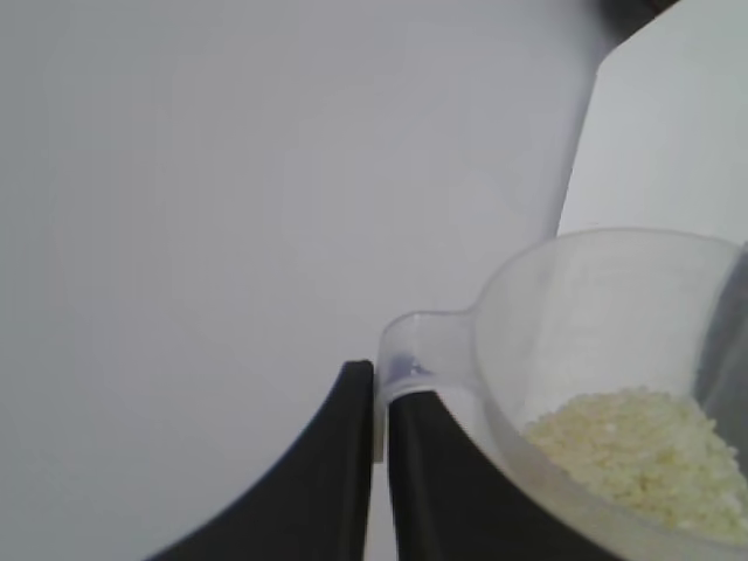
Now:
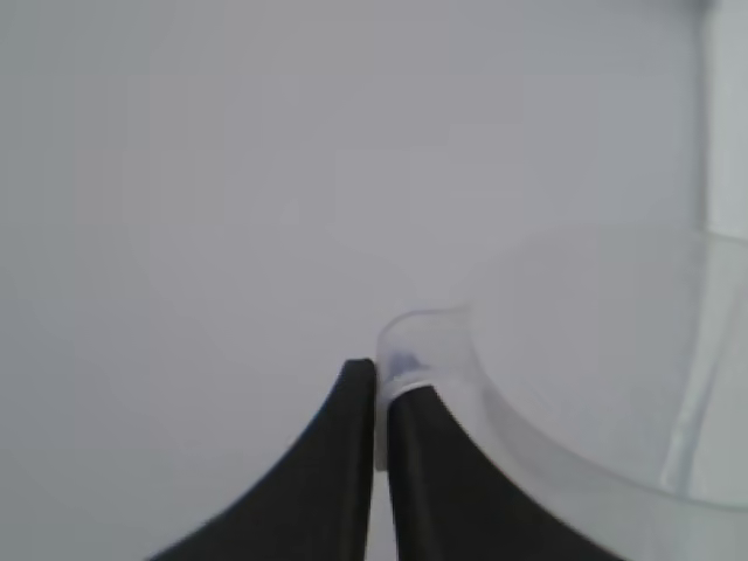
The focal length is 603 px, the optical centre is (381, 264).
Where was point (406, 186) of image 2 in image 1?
[306, 139]
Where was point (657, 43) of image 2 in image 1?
[546, 70]
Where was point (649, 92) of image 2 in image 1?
[532, 110]
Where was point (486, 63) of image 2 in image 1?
[399, 46]
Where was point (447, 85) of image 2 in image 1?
[360, 56]
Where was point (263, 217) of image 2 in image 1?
[156, 136]
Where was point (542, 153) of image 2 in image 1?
[435, 140]
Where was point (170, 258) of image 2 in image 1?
[44, 154]
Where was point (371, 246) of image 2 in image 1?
[263, 188]
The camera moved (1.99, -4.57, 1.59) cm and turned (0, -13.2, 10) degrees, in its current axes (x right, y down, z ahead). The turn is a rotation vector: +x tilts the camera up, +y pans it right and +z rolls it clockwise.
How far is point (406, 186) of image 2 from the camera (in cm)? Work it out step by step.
Same point in image 1: (306, 139)
Lens distortion: small
With the camera's turn undone = (306, 139) rotated by (0, 13.2, -10) degrees = (424, 142)
Disparity in y = 142 − 186 = -44 px
Pixels from centre = 142 − 264 = -122 px
Depth = (focal length × move down − pixels from centre × move ahead) ÷ disparity = (603 × (-4.57) − (-122) × 1.59) ÷ (-44) = (-2755.71 − (-193.98)) ÷ (-44) = -2561.73 ÷ (-44) = 58.2 cm
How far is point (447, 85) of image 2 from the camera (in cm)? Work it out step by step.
Same point in image 1: (360, 56)
Lens distortion: small
With the camera's turn undone = (360, 56) rotated by (0, 13.2, -10) degrees = (463, 48)
Disparity in y = 48 − 85 = -37 px
Pixels from centre = 48 − 264 = -216 px
Depth = (focal length × move down − pixels from centre × move ahead) ÷ disparity = (603 × (-4.57) − (-216) × 1.59) ÷ (-37) = (-2755.71 − (-343.44)) ÷ (-37) = -2412.27 ÷ (-37) = 65.2 cm
